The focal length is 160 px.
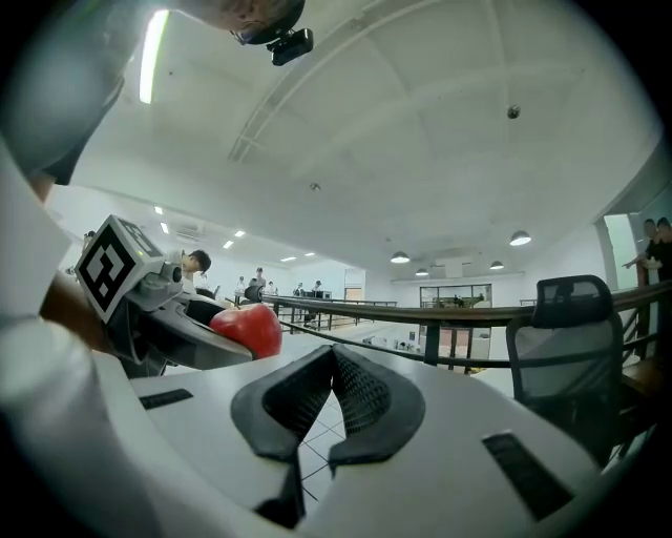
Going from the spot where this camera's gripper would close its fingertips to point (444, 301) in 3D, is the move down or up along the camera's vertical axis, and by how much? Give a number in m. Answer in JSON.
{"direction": "down", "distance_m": 1.284}

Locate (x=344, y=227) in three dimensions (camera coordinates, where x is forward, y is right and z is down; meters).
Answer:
(4.294, 0.253, -1.064)

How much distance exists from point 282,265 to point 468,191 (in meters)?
6.217

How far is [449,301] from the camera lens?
522.8cm

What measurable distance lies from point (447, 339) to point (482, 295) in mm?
2198

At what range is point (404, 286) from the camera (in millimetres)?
6207

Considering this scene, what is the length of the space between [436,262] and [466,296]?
181.6 cm

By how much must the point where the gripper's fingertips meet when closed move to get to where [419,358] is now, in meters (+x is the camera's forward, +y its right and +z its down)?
(0.532, 0.403, 0.385)

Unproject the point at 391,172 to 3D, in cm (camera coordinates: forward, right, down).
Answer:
(282.6, 110.9, -186.9)

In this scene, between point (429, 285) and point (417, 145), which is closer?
point (417, 145)

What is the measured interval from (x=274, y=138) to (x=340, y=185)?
1.649m

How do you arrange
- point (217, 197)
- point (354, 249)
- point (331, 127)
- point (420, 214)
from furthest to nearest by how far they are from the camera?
point (354, 249) > point (420, 214) > point (217, 197) > point (331, 127)

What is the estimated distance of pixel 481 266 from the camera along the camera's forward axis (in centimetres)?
445.9

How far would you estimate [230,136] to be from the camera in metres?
1.878

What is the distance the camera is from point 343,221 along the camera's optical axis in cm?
423.5

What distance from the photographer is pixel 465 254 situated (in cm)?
472.0

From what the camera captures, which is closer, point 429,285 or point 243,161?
point 243,161

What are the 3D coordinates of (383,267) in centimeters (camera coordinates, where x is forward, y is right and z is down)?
(579.4, 179.6, 4.9)

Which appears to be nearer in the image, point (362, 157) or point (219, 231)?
point (362, 157)

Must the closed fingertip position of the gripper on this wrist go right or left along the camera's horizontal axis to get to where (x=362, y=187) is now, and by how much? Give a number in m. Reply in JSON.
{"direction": "right", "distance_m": 0.609}

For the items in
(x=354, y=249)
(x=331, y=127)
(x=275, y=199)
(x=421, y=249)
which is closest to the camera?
(x=331, y=127)

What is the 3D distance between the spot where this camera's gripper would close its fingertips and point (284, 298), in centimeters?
142.3

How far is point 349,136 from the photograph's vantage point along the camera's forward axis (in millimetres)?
2179

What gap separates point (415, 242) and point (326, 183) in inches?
148.30

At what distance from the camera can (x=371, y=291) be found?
5.502 metres

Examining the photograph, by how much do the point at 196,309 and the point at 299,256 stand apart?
18.436 feet

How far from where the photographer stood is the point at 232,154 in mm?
2214
